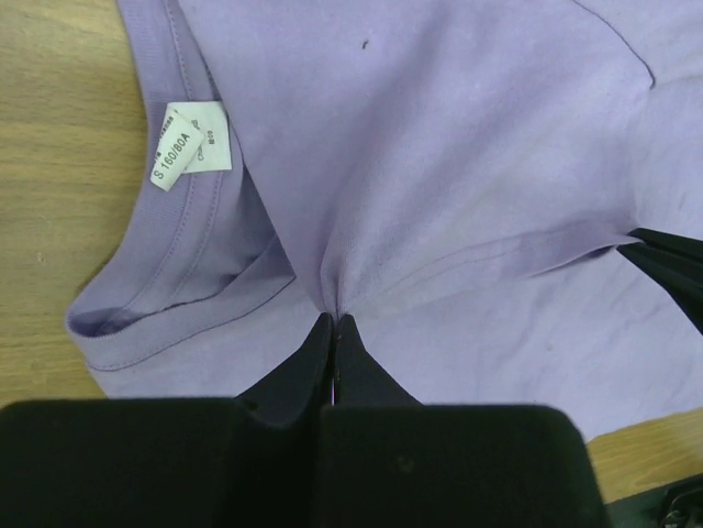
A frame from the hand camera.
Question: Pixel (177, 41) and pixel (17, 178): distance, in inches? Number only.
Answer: 2.9

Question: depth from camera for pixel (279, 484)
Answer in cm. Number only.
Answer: 5.6

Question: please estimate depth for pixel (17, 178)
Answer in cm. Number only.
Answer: 14.6

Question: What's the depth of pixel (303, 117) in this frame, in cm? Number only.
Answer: 17.4

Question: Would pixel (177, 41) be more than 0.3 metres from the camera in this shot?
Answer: No

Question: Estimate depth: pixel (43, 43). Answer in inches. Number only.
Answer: 5.4

